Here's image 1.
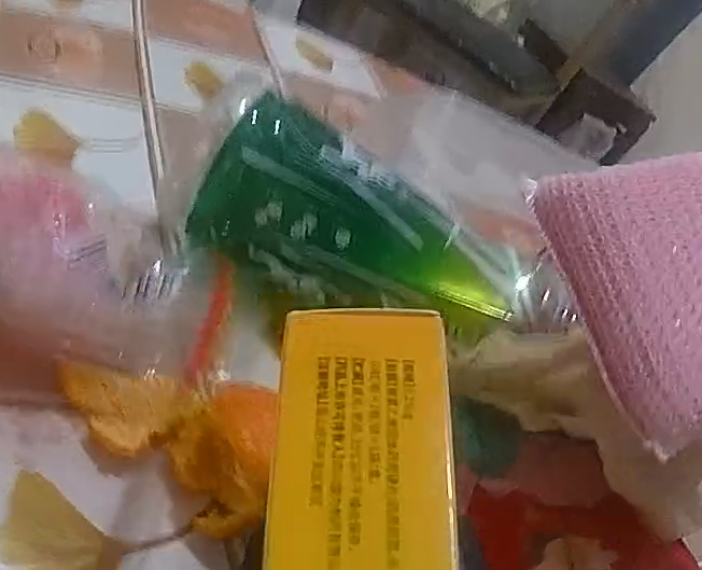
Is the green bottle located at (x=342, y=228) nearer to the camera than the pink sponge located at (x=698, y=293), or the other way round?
the pink sponge
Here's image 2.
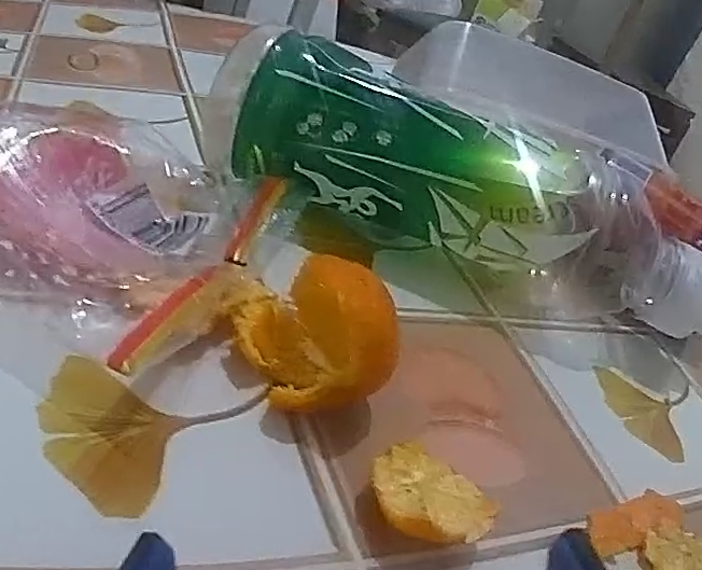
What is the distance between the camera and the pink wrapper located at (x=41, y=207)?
20.5 centimeters
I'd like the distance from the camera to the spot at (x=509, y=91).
30.0 centimeters
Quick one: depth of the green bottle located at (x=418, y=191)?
25.5 centimeters
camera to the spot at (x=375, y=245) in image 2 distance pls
28.1 centimeters
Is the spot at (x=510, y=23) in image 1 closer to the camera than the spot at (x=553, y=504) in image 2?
no
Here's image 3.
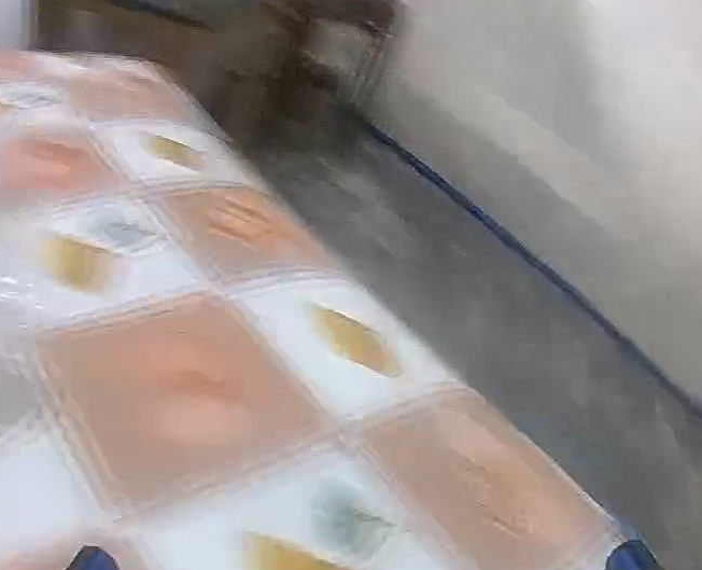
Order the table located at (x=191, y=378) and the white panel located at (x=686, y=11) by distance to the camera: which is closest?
the table
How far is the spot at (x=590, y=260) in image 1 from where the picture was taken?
18.8 centimeters
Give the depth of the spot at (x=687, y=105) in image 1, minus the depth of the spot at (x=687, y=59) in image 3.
45.0 centimeters
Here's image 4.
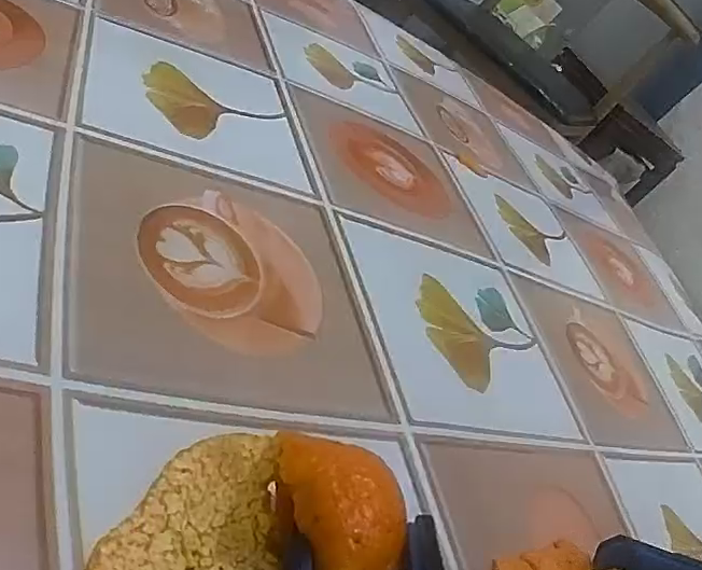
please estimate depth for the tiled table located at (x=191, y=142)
22.9 centimeters
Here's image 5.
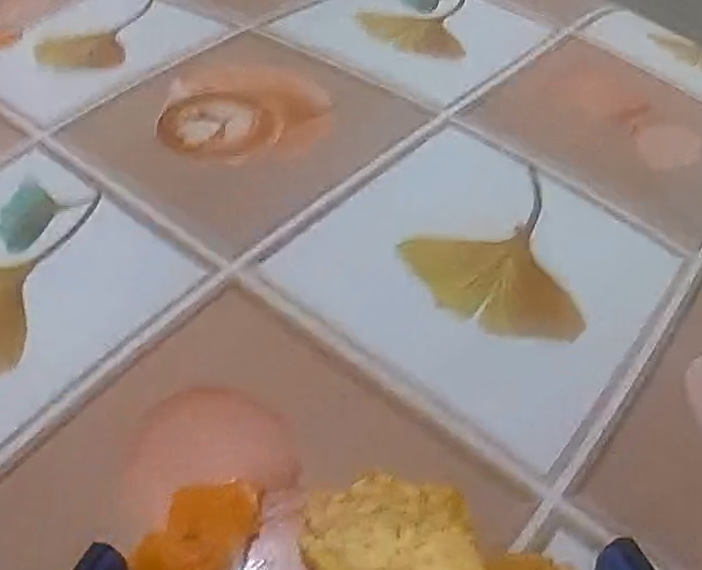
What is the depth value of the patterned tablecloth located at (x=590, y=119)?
23.1 centimeters
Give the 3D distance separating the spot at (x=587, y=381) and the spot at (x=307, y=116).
12.6 centimeters
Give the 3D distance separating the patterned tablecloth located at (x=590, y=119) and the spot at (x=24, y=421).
21.1 centimeters
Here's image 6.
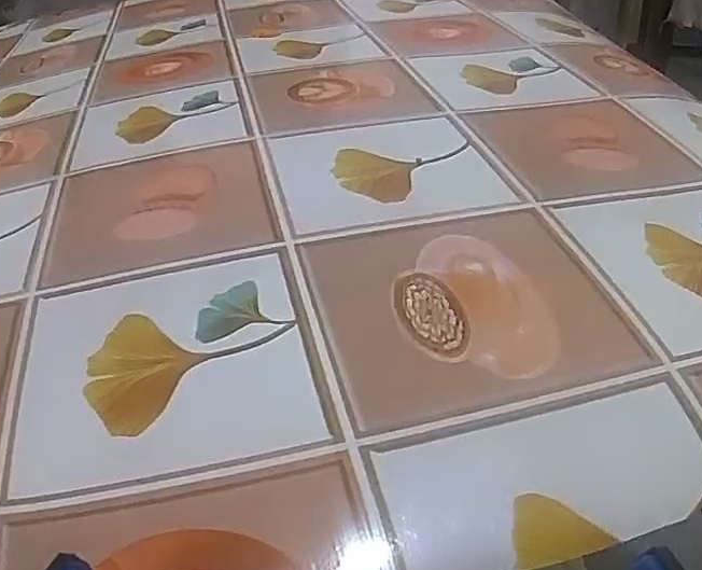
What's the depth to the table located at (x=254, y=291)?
22.4 centimeters
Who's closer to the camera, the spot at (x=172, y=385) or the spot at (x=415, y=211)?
the spot at (x=172, y=385)
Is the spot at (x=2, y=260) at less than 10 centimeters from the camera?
no
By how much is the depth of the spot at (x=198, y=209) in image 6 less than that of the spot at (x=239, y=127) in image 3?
118.6 centimeters
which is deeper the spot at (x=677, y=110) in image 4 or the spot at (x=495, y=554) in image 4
the spot at (x=677, y=110) in image 4
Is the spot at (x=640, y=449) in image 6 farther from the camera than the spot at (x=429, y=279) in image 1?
no
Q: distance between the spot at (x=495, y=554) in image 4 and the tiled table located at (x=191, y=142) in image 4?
17.0 centimeters
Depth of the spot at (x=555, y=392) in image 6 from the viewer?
18.1 centimeters
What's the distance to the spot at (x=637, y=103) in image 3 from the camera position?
136.5 centimeters
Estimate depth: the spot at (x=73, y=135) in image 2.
23.0 centimeters
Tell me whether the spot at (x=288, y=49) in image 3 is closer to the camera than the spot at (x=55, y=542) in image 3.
no
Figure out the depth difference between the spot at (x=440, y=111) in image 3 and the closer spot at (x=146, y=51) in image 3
37.7 centimeters
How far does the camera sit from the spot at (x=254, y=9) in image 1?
52.9 centimeters
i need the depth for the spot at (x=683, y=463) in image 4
28.6 centimeters
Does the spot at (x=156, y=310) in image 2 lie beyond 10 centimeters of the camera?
yes
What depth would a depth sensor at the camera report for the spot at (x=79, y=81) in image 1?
32.7 centimeters
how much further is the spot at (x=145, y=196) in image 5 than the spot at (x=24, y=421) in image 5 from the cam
5.2 centimeters
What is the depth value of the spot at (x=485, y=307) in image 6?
21.2 centimeters
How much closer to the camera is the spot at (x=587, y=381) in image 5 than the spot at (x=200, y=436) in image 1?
3.9 centimeters
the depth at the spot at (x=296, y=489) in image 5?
13.2 centimeters
